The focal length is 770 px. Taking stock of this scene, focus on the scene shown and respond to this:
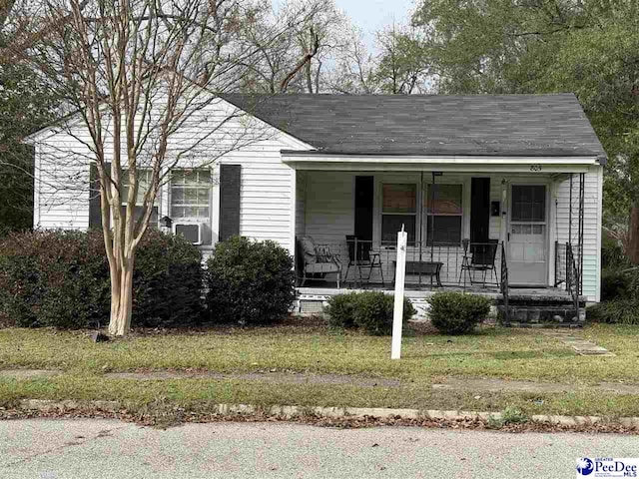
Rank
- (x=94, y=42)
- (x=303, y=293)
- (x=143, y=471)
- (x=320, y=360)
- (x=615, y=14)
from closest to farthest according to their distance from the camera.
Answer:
1. (x=143, y=471)
2. (x=320, y=360)
3. (x=94, y=42)
4. (x=303, y=293)
5. (x=615, y=14)

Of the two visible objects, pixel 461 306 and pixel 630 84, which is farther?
pixel 630 84

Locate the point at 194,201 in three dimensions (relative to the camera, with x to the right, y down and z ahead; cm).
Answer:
(-243, -75, 1503)

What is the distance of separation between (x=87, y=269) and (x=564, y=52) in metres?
11.6

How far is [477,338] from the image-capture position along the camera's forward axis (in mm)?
11742

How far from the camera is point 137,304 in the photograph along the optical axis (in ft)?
40.7

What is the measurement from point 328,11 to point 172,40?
20.9 metres

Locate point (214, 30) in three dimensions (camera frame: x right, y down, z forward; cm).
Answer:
(-158, -313, 1158)

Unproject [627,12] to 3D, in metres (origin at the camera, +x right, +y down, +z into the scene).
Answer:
(7.00, -5.16, 17.59)

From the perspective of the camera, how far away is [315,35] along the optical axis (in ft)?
81.0

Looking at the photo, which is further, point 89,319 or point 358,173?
point 358,173

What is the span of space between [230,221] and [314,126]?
2858 millimetres

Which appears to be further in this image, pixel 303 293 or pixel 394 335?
pixel 303 293

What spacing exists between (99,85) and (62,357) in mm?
4371

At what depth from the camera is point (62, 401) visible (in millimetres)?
7180

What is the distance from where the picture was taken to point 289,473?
5.45 m

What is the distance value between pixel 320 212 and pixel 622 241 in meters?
31.0

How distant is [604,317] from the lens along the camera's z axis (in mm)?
14547

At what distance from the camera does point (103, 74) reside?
11383mm

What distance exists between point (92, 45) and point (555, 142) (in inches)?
340

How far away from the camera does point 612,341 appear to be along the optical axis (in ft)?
38.2

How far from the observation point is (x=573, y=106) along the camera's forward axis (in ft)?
54.8

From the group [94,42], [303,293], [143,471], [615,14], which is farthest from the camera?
[615,14]
